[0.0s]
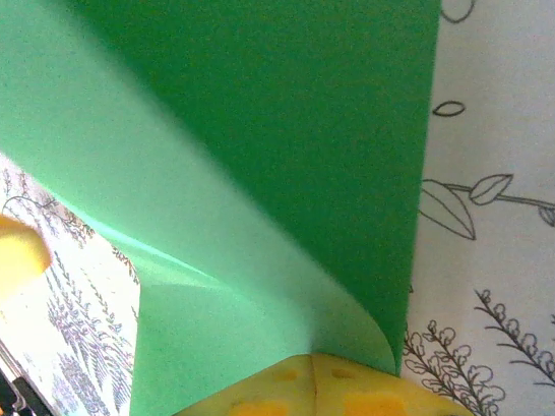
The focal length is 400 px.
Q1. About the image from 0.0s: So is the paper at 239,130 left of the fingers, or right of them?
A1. Left

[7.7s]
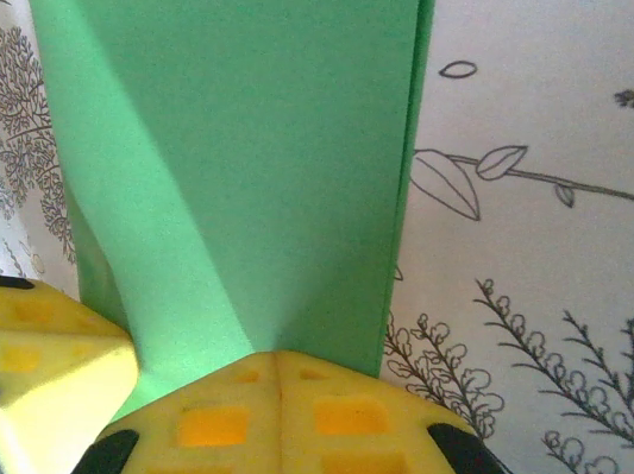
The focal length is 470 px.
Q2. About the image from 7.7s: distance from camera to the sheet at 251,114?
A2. 7.8cm

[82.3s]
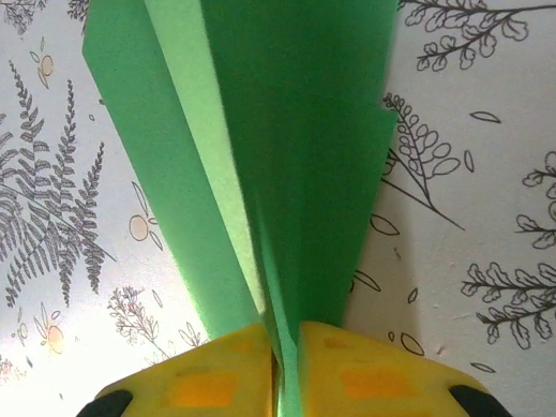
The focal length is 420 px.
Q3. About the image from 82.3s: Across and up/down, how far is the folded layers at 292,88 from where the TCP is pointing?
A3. Right by 0.1cm / up by 5.3cm

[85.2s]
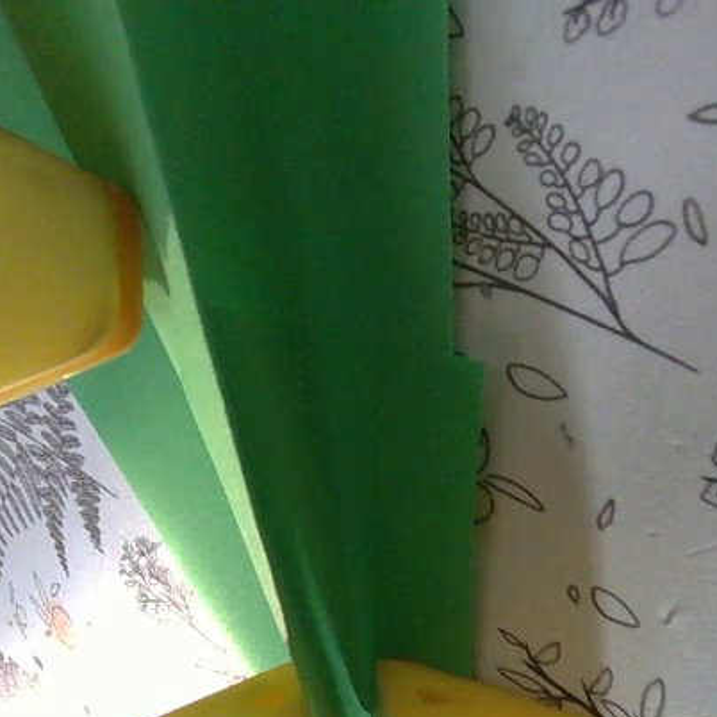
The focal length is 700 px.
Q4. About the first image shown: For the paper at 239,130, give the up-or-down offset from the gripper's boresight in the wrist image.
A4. Up by 5.6cm

